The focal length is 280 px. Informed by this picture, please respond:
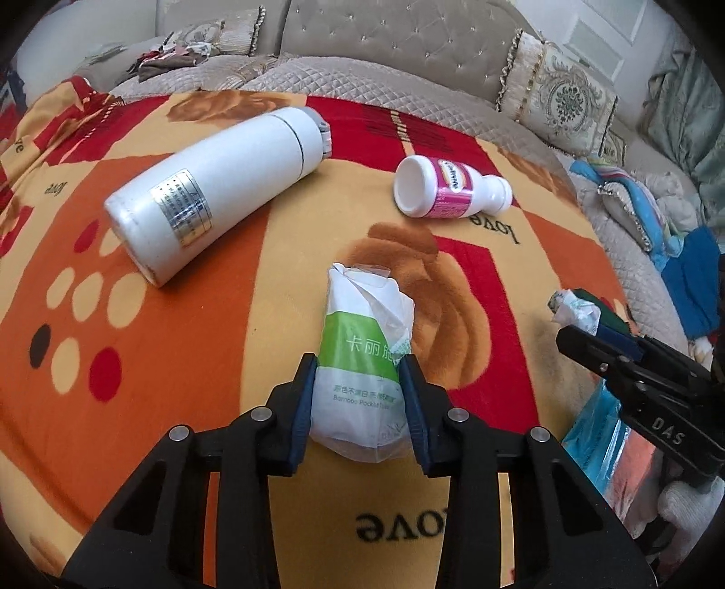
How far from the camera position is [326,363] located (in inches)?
4.11

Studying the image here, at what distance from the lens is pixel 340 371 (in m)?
0.102

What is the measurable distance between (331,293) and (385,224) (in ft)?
0.355

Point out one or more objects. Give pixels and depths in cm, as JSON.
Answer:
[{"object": "wrapper", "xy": [573, 311], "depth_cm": 13.3}, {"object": "white thermos flask", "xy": [212, 190], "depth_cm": 13.0}, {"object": "green-and-white tissue pack", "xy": [362, 357], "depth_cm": 10.5}, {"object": "pink label", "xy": [447, 185], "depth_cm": 18.4}]

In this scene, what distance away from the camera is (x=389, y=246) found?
19.5cm

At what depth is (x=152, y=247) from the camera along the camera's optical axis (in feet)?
0.356

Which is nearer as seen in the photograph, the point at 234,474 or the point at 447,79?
the point at 234,474

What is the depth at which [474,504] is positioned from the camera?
45 mm

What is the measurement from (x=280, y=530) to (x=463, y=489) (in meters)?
0.098

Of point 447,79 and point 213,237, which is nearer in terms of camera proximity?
point 213,237

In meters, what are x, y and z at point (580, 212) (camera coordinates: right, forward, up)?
(0.366, 0.337, 0.139)

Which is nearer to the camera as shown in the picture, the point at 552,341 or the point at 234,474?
the point at 234,474

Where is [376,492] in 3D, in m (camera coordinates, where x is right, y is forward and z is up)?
(0.009, 0.111, -0.095)

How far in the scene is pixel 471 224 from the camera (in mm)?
231

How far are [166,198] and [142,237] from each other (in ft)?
0.077

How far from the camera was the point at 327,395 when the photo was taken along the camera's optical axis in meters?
0.099

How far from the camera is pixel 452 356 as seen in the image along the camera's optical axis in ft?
0.522

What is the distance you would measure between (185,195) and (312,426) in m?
0.127
